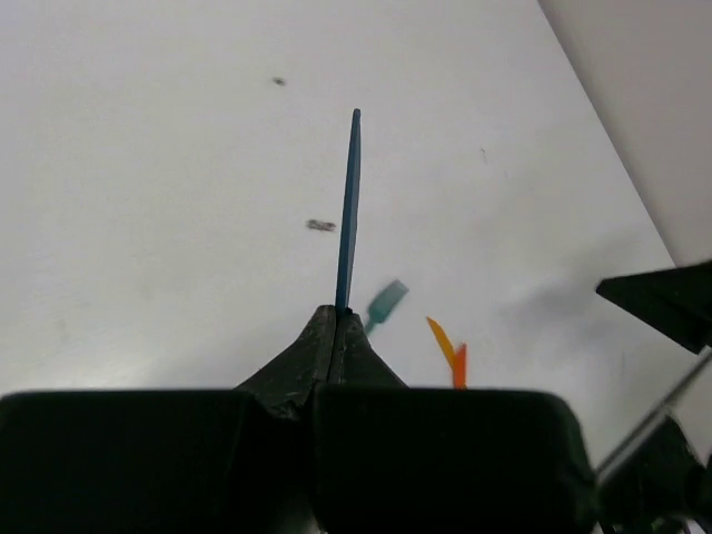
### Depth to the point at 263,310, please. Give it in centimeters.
40.0

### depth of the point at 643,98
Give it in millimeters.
674

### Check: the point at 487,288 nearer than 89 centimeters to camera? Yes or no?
Yes

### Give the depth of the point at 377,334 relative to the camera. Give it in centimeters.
44.2

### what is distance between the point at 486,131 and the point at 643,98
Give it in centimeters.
29.0

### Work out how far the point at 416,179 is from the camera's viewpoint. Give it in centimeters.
52.2

